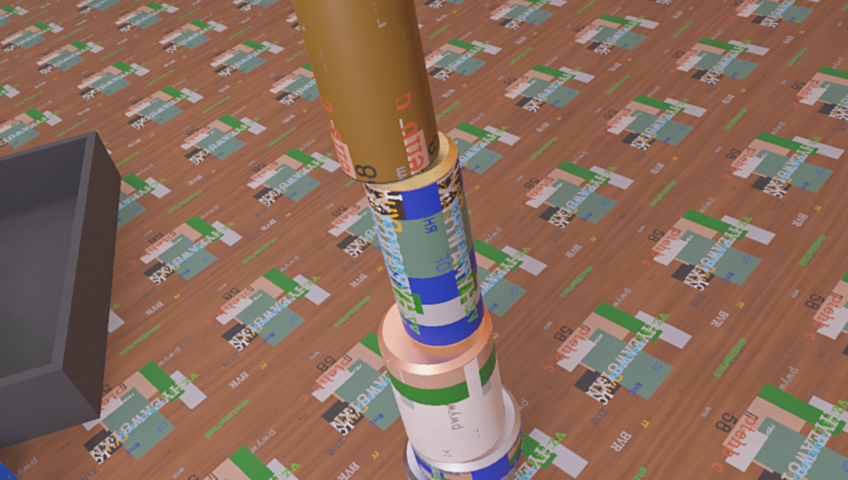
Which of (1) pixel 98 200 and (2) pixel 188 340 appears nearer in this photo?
(2) pixel 188 340

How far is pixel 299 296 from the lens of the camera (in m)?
0.790

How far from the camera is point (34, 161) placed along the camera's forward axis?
3.137ft

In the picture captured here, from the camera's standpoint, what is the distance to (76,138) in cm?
95.4

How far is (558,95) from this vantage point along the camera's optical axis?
0.982 metres

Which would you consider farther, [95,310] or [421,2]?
[421,2]

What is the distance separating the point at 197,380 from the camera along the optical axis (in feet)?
2.392

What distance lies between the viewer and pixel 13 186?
0.971 m

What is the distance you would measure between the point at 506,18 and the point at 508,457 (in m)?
0.783

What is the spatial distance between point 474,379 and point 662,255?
1.118 ft

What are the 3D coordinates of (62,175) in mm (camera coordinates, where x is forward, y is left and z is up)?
(978, 462, 82)

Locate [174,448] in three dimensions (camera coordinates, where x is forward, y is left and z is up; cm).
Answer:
(67.5, 22.0, -18.4)

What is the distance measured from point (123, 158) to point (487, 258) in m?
0.557

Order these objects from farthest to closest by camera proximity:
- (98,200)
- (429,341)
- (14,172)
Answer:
(14,172)
(98,200)
(429,341)

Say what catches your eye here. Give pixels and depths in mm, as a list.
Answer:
- can (445,391): 479 mm

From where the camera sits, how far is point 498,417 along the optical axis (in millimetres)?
531

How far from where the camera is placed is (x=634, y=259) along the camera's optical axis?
2.462 ft

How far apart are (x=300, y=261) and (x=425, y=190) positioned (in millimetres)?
463
